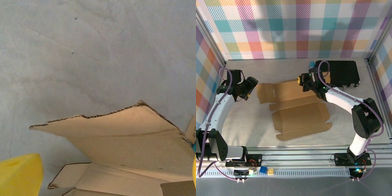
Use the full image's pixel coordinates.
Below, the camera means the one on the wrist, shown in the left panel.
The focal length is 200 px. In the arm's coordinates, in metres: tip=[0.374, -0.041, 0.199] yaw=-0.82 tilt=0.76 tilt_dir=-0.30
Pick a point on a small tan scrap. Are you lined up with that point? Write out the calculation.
Small tan scrap: at (194, 128)
Where the gripper would land if lowered vertically: (19, 108)
Error right in the image ≈ 0.356 m
Error up in the image ≈ -0.090 m
Image right, in the arm's axes = (cos(yaw), sin(yaw)) = (cos(-0.82), sin(-0.82)) = (0.682, -0.731)
Image up, in the arm's axes = (-sin(yaw), cos(yaw)) = (0.731, 0.682)
Move = error right × image right + error up × image up = 0.356 × (0.682, -0.731) + (-0.090) × (0.731, 0.682) = (0.177, -0.322) m
Target = tip + move = (0.374, -0.041) + (0.177, -0.322) = (0.551, -0.363) m
Length of the move = √(0.177² + (-0.322)²) = 0.367 m
Lined up (within 0.02 m)? 0.367 ≥ 0.02, so no
